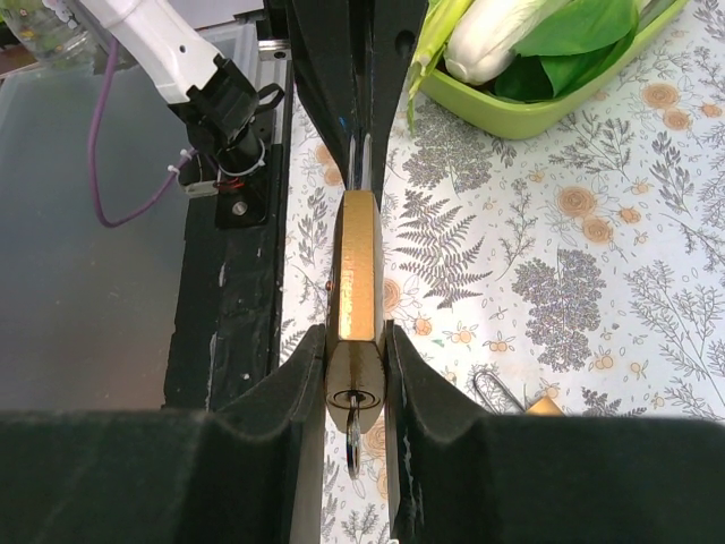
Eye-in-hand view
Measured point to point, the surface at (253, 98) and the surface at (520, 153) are 32 centimetres apart.
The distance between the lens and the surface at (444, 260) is 49 centimetres.
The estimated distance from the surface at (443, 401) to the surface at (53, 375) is 59 centimetres.
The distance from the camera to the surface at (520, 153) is 53 centimetres.
